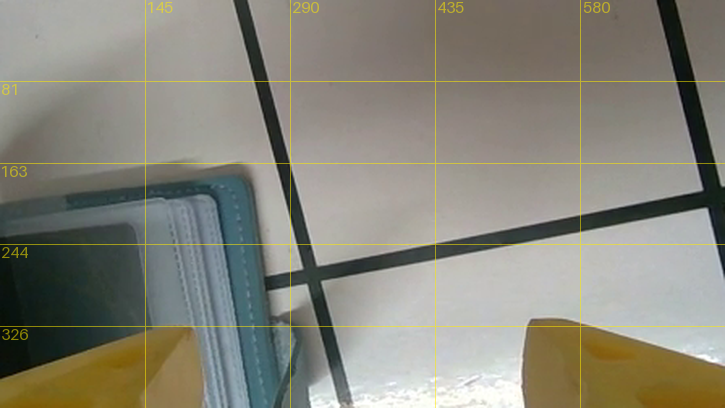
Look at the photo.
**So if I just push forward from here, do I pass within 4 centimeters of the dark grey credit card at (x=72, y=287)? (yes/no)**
No

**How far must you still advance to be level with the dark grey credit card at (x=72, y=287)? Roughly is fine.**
Approx. 8 centimeters

